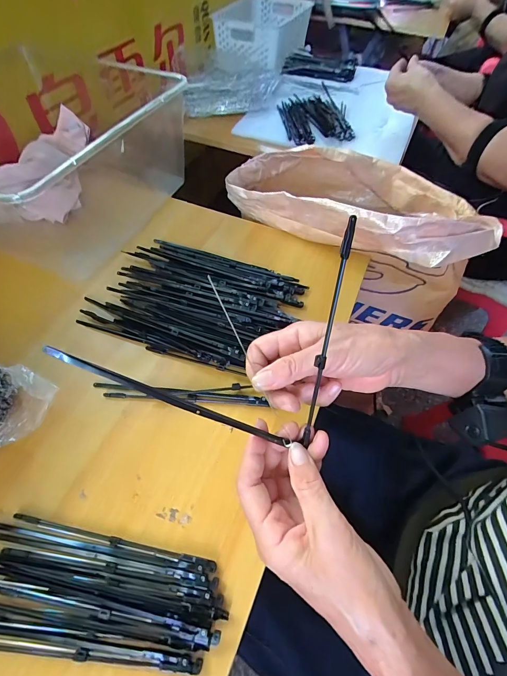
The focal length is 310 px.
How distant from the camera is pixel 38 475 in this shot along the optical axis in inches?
11.07

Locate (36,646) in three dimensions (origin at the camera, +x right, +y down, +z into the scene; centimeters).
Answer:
(-15.6, 22.2, 21.9)

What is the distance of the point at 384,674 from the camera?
166 millimetres

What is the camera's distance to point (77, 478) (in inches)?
11.07

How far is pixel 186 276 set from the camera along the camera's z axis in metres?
0.395

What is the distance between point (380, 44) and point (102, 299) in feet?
4.849

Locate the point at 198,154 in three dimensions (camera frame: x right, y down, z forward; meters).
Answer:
(-0.133, -0.439, 0.764)

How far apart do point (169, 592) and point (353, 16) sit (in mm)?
1551

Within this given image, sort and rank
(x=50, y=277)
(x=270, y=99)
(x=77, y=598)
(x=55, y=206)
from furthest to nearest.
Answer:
(x=270, y=99)
(x=55, y=206)
(x=50, y=277)
(x=77, y=598)

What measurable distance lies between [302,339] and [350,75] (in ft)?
3.212

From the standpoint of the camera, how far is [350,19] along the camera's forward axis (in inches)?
42.27

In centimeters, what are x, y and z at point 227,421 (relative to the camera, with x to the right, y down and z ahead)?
(-1.8, 5.7, 21.0)

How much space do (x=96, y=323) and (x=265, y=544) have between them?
0.982 ft

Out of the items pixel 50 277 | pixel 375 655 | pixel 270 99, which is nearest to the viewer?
pixel 375 655

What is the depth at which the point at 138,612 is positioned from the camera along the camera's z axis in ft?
0.743

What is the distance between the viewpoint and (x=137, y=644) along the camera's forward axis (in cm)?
21.9

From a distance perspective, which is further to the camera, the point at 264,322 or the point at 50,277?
the point at 50,277

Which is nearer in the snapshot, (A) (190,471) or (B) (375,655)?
(B) (375,655)

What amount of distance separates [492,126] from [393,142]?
0.275 m

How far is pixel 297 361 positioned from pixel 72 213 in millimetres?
443

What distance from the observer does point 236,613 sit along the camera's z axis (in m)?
0.233

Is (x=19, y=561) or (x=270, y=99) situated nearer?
(x=19, y=561)

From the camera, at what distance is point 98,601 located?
23.0cm
